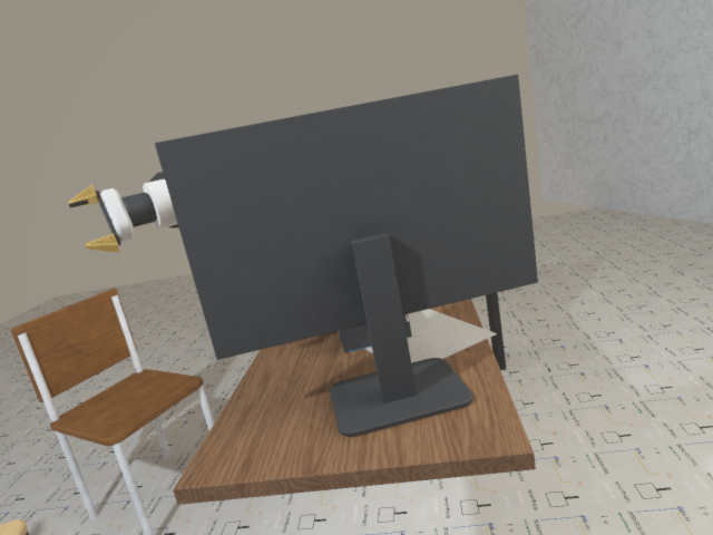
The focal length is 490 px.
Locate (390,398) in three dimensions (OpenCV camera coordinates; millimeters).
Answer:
(55, 212, 802)

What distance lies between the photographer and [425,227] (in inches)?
30.39

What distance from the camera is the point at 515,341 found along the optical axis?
2.800m

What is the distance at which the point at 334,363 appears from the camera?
39.43 inches

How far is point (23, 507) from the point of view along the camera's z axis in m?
2.170

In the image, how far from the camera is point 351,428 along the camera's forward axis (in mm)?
752

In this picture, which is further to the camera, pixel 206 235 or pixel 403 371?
pixel 403 371

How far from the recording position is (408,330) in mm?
1048

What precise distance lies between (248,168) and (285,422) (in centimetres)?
41.8

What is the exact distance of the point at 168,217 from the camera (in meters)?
0.818

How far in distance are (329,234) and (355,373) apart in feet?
1.053

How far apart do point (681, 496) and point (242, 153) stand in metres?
1.731

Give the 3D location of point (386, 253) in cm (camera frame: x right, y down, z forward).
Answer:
(4.4, -2.1, 74.3)

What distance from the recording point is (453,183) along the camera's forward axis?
0.763m

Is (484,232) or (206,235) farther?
(484,232)

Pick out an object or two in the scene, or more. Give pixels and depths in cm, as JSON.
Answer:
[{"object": "monitor", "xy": [359, 232], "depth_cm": 75.6}]

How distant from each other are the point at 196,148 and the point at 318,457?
473 mm

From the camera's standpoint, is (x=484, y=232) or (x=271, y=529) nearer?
(x=484, y=232)
